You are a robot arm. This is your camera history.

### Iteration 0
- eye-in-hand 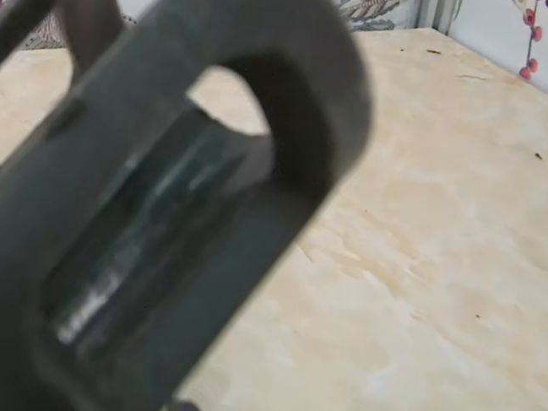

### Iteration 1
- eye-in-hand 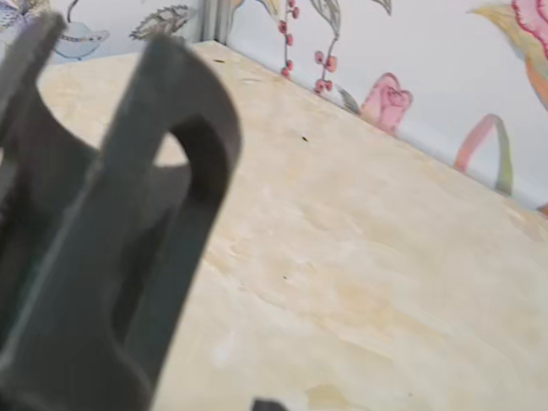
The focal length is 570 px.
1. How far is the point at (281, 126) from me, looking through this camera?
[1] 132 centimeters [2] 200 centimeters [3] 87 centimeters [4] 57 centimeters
4
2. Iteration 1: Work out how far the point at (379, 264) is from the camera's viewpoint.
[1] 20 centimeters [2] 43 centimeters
2
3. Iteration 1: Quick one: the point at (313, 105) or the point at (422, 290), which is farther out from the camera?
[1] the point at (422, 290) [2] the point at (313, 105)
2
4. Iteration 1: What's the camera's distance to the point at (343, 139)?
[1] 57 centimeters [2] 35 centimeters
1
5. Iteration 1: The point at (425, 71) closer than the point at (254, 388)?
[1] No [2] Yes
1
